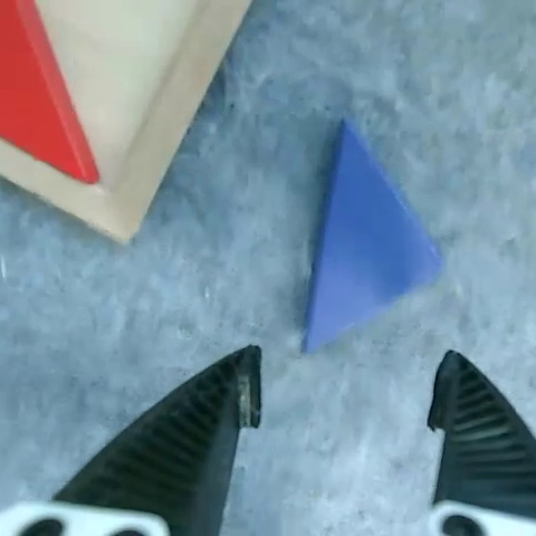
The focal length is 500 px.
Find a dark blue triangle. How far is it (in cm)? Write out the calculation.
Location: (367, 240)
Edges: (319, 234), (442, 258)
Apparent size = sqrt((442 - 319)**2 + (258 - 234)**2) = 125 px
True size ~ 3.6 cm
Depth = focal length * true size / apparent size = 500 * 3.6 / 125 = 14.4 cm
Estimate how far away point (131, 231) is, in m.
0.137
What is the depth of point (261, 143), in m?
0.138
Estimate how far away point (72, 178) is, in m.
0.132
